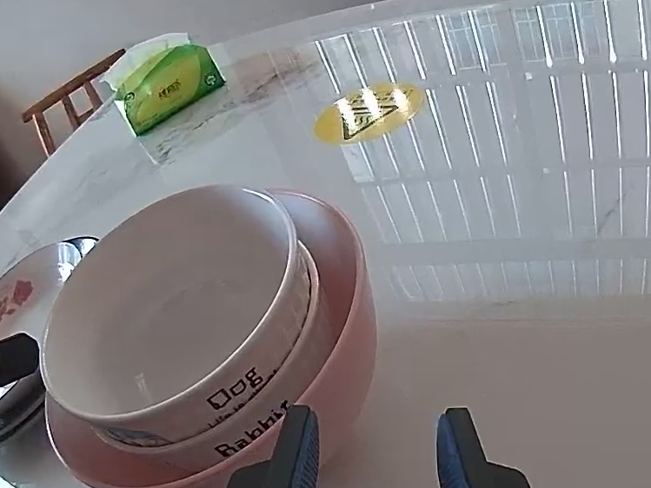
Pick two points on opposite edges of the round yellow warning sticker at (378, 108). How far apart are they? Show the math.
Real span ≈ 9.9 cm
Endpoints: (314, 132), (424, 93)
Span in the image = √((424 − 314)² + (132 − 93)²) = 117 px
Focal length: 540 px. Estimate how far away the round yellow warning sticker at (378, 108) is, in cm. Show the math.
Distance = focal length × real span ÷ span in the image = 540 × 9.9 ÷ 117 = 45.7 cm
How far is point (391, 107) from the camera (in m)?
0.424
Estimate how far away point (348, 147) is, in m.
0.400
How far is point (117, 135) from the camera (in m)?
0.647
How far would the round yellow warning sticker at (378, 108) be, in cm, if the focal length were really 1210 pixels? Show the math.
Distance = focal length × real span ÷ span in the image = 1210 × 9.9 ÷ 117 = 102.4 cm
